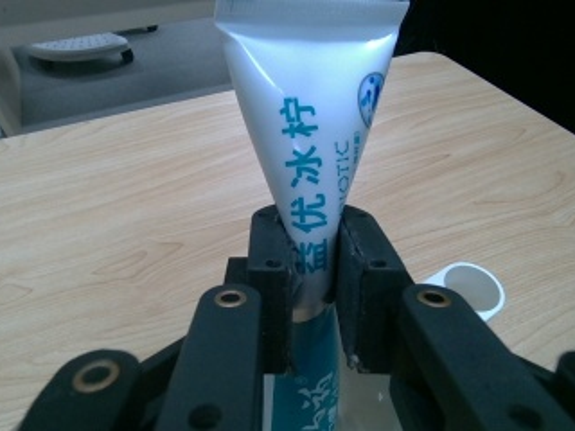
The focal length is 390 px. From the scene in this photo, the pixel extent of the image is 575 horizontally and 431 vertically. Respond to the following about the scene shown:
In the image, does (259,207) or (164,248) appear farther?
(259,207)

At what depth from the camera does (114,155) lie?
34.0 centimetres

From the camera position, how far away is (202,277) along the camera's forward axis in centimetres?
25.5

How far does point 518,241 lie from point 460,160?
0.09m

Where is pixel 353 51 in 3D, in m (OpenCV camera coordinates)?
(0.013, -0.033, 0.079)

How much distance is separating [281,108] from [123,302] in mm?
204

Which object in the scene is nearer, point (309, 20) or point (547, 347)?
point (309, 20)

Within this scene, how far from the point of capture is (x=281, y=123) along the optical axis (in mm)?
82

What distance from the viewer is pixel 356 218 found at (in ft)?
0.33

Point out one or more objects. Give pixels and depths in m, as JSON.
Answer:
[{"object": "small white open cylinder", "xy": [475, 288], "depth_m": 0.146}, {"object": "white tube", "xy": [311, 108], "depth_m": 0.081}]

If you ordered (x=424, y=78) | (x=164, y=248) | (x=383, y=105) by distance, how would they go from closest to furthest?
1. (x=164, y=248)
2. (x=383, y=105)
3. (x=424, y=78)

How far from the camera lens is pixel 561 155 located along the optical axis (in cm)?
36.2

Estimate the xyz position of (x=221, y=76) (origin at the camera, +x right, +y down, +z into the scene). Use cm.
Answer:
(-29.0, -61.3, 170.5)

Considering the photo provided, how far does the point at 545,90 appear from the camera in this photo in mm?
1222

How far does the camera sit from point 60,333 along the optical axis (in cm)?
22.4

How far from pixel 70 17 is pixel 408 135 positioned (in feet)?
3.93

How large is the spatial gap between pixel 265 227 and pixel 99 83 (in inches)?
71.86

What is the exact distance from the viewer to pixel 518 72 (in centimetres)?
127.7
